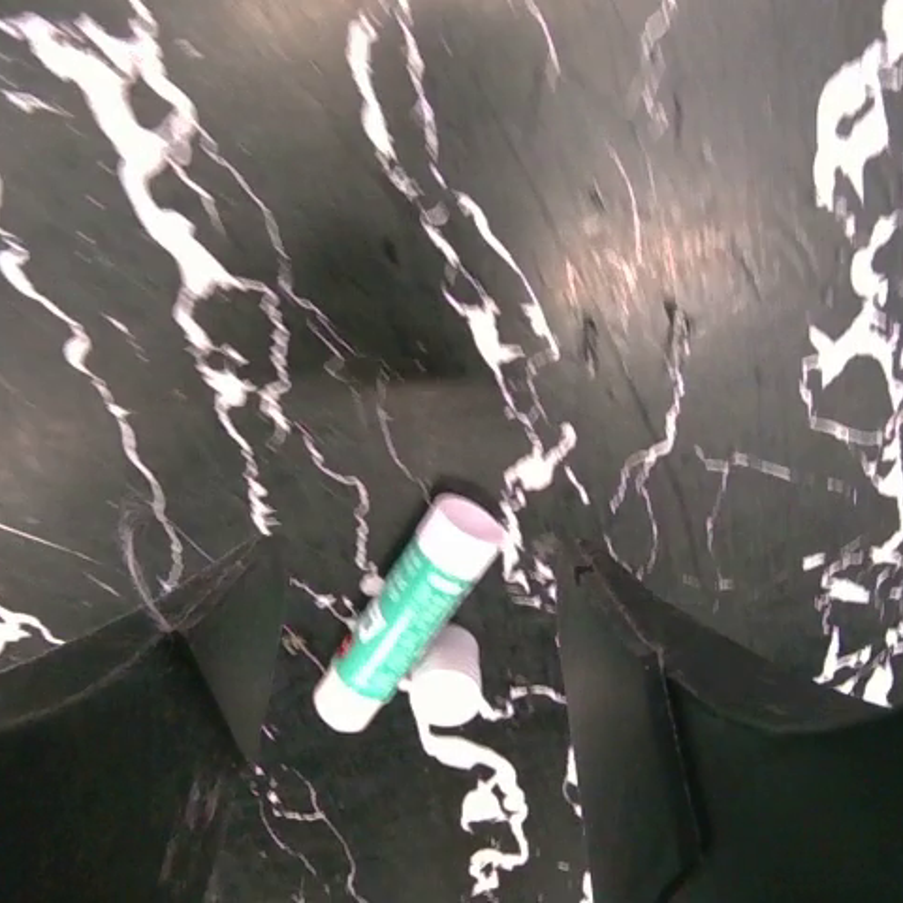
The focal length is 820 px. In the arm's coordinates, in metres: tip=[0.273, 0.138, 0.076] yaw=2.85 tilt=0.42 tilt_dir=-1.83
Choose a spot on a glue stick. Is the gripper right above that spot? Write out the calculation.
Glue stick: at (459, 537)
Going straight down, the gripper lands at: (427, 416)
Gap right in the picture ~ 0.009 m
Gap up in the picture ~ -0.027 m
Picture right, in the arm's axes = (cos(yaw), sin(yaw)) = (cos(2.85), sin(2.85)) = (-0.958, 0.287)
Picture up, in the arm's axes = (-sin(yaw), cos(yaw)) = (-0.287, -0.958)
Move = gap right * picture right + gap up * picture up = 0.009 * (-0.958, 0.287) + (-0.027) * (-0.287, -0.958) = (-0.001, 0.028) m
Target = tip + move = (0.273, 0.138) + (-0.001, 0.028) = (0.272, 0.166) m
Distance to move = sqrt((-0.001)**2 + 0.028**2) = 0.028 m
Lined up (within 0.02 m)? 0.028 >= 0.02, so no
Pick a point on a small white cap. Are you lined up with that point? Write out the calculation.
Small white cap: at (348, 710)
Going straight down, the gripper lands at: (427, 416)
Gap right in the picture ~ -0.023 m
Gap up in the picture ~ -0.081 m
Picture right, in the arm's axes = (cos(yaw), sin(yaw)) = (cos(2.85), sin(2.85)) = (-0.958, 0.287)
Picture up, in the arm's axes = (-sin(yaw), cos(yaw)) = (-0.287, -0.958)
Move = gap right * picture right + gap up * picture up = -0.023 * (-0.958, 0.287) + (-0.081) * (-0.287, -0.958) = (0.045, 0.071) m
Target = tip + move = (0.273, 0.138) + (0.045, 0.071) = (0.318, 0.209) m
Distance to move = sqrt(0.045**2 + 0.071**2) = 0.084 m
Lined up (within 0.02 m)? 0.084 >= 0.02, so no
